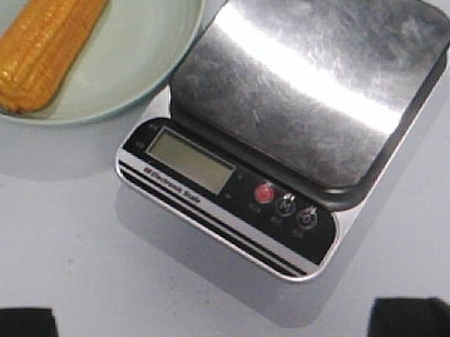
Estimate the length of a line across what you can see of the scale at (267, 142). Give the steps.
Actual span ≈ 13.9 cm
Edges: (194, 43), (387, 161)
Apparent span = √((387 − 194)² + (161 − 43)²) = 226 px
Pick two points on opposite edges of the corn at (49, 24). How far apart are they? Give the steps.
Actual span ≈ 4.4 cm
Edges: (23, 9), (83, 43)
Apparent span = √((83 − 23)² + (43 − 9)²) = 69 px
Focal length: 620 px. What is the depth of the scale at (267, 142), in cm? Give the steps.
Distance from the camera = focal length × actual span / apparent span = 620 × 13.9 / 226 = 38.1 cm
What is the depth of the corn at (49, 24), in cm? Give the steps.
Distance from the camera = focal length × actual span / apparent span = 620 × 4.4 / 69 = 39.5 cm
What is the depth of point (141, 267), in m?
0.379
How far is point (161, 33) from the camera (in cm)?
43.7
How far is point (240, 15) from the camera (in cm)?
39.8
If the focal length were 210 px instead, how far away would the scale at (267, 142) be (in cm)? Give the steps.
Distance from the camera = focal length × actual span / apparent span = 210 × 13.9 / 226 = 12.9 cm
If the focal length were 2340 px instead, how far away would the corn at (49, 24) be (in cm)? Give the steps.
Distance from the camera = focal length × actual span / apparent span = 2340 × 4.4 / 69 = 149.2 cm
